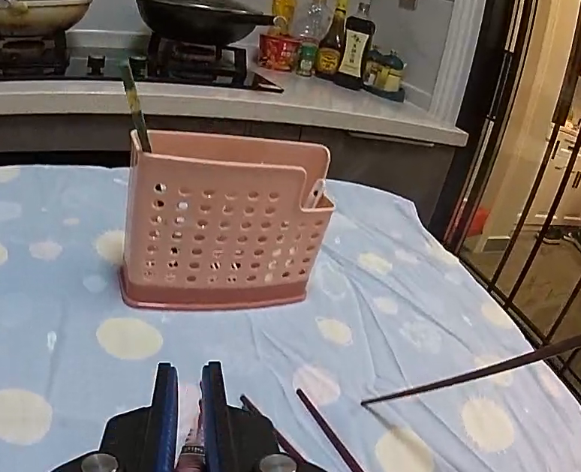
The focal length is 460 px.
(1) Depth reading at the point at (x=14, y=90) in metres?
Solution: 0.708
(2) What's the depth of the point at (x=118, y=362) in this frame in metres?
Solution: 0.328
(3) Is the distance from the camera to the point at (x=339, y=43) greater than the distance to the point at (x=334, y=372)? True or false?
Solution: true
